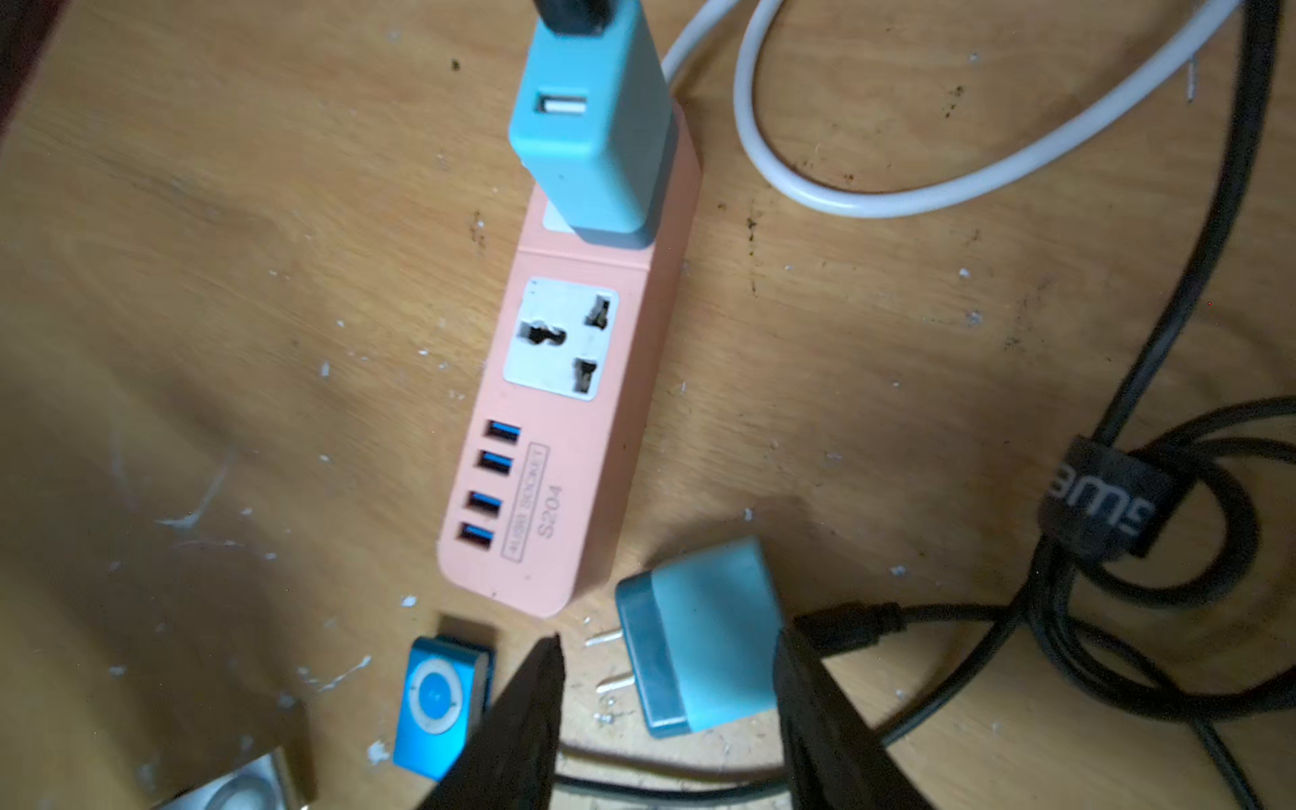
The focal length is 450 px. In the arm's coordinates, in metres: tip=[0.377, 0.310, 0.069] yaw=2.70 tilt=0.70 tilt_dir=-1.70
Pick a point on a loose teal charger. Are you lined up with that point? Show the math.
Loose teal charger: pixel (702, 631)
Spot straight below the gripper: (687, 622)
Offset right in the picture ≈ 0.004 m
Offset up in the picture ≈ -0.002 m
Picture right, in the arm's axes = (cos(yaw), sin(yaw)) = (cos(2.70), sin(2.70)) = (-0.904, 0.427)
Picture up, in the arm's axes = (-sin(yaw), cos(yaw)) = (-0.427, -0.904)
Move = offset right · picture right + offset up · picture up = 0.004 · (-0.904, 0.427) + (-0.002) · (-0.427, -0.904) = (-0.003, 0.004) m
Target = tip + move = (0.377, 0.310) + (-0.003, 0.004) = (0.374, 0.314) m
Length of the move = √((-0.003)² + 0.004²) = 0.005 m
Lined up (within 0.02 m)? 0.005 < 0.02, so yes
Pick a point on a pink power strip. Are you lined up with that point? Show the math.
Pink power strip: pixel (582, 448)
Spot straight below the gripper: (687, 622)
Offset right in the picture ≈ -0.031 m
Offset up in the picture ≈ 0.045 m
Picture right, in the arm's axes = (cos(yaw), sin(yaw)) = (cos(2.70), sin(2.70)) = (-0.904, 0.427)
Picture up, in the arm's axes = (-sin(yaw), cos(yaw)) = (-0.427, -0.904)
Move = offset right · picture right + offset up · picture up = -0.031 · (-0.904, 0.427) + 0.045 · (-0.427, -0.904) = (0.009, -0.054) m
Target = tip + move = (0.377, 0.310) + (0.009, -0.054) = (0.386, 0.256) m
Length of the move = √(0.009² + (-0.054)²) = 0.055 m
Lined up (within 0.02 m)? 0.055 ≥ 0.02, so no
